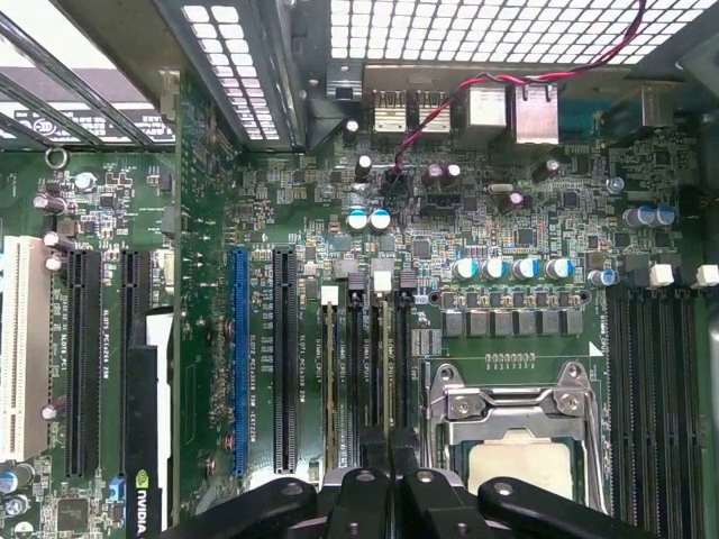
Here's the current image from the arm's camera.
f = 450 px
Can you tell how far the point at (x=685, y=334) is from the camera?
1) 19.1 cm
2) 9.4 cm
1)
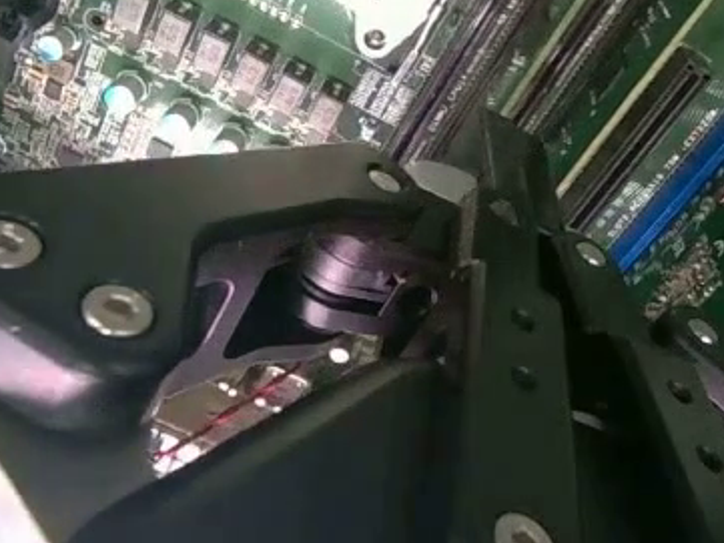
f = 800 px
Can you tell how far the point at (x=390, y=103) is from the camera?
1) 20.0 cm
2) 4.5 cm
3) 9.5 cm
1)
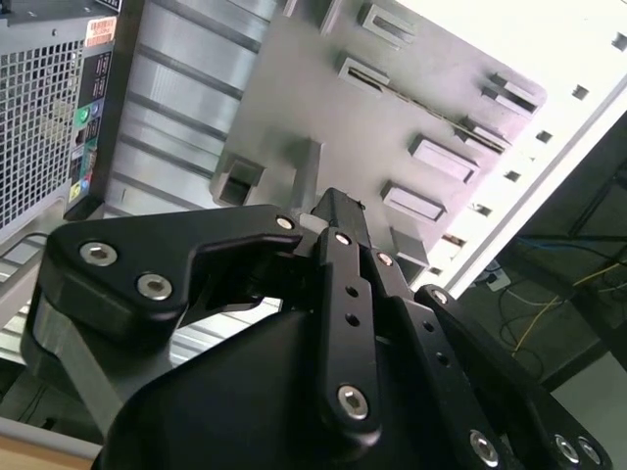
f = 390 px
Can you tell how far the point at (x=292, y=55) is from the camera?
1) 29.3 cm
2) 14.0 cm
1)
